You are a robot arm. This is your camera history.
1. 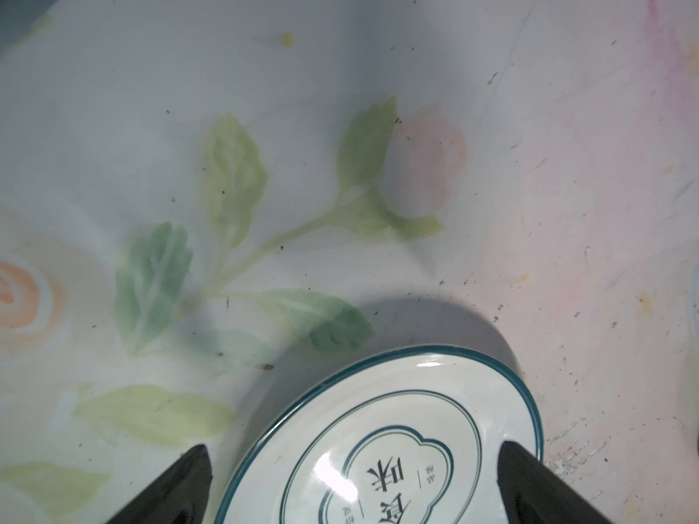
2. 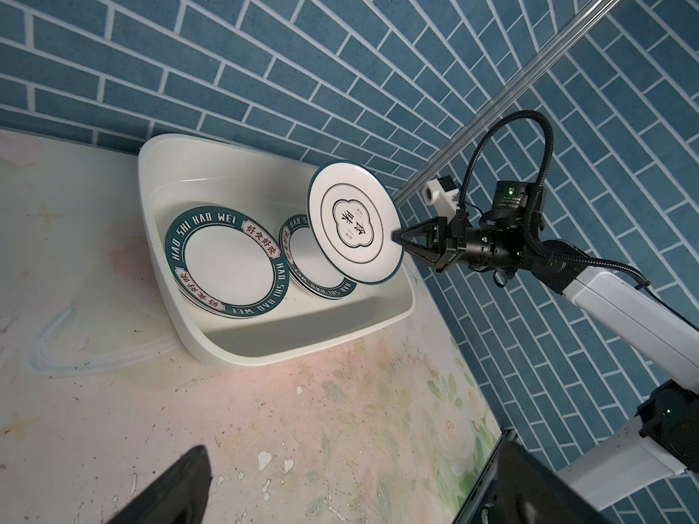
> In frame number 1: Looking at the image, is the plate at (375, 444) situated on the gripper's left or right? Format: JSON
{"result": "right"}
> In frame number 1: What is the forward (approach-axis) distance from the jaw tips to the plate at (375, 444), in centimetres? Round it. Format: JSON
{"result_cm": 4}
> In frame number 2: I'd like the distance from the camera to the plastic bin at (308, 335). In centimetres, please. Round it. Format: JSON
{"result_cm": 49}
